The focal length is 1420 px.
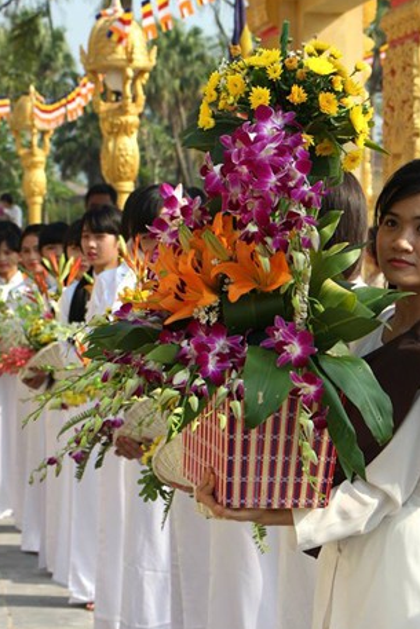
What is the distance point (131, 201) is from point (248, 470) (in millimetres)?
2702

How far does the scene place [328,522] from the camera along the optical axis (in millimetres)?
2958

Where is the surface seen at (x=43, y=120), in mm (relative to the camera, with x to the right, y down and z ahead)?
(-2735, -3187, 23274)

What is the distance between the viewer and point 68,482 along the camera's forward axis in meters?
7.45

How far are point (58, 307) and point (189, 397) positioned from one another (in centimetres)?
475

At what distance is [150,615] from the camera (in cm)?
561

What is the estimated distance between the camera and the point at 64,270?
753 centimetres

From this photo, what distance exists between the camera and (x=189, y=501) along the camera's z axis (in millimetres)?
5022

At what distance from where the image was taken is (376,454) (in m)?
3.01

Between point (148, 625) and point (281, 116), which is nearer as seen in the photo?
point (281, 116)

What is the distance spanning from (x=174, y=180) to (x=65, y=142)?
8798 mm

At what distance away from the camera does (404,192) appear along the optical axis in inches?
125

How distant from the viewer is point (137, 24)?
1393 cm

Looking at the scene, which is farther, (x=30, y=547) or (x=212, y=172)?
(x=30, y=547)

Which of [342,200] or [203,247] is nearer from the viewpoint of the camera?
[203,247]

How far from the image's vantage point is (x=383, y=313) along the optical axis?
3.40 m

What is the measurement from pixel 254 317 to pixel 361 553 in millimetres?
596

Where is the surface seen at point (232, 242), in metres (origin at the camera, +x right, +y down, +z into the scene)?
(0.05, -0.15, 2.93)

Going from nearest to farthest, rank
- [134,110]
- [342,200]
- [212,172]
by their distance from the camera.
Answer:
1. [212,172]
2. [342,200]
3. [134,110]

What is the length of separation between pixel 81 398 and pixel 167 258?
313cm

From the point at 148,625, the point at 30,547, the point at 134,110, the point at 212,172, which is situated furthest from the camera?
the point at 134,110

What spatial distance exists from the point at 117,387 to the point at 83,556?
392 centimetres

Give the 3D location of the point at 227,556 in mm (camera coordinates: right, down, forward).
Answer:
(58, 784, 4594)
